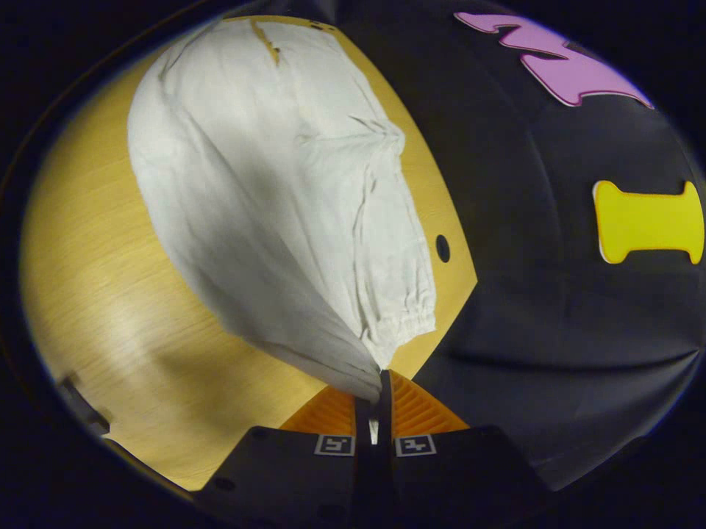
The gathered elastic waist @ <407, 321> has a depth from the camera of 26.8 cm.
Straight-line distance, point <379, 120> to point <429, 270>: 29.4 cm.
Between point <362, 256> and point <523, 242>, the greater distance from the camera belongs to point <523, 242>.
